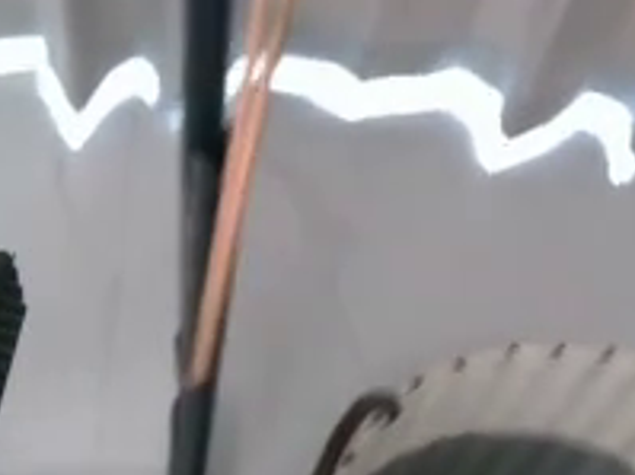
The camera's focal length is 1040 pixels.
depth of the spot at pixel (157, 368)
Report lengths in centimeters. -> 121.0 centimeters.
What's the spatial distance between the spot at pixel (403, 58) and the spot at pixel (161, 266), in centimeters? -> 42.7 centimeters.
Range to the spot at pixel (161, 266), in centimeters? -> 128.2 centimeters.
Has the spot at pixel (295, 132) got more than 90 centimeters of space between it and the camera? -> Yes.
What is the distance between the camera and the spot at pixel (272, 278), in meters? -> 1.293 meters.
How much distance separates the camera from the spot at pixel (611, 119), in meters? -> 1.449 meters.
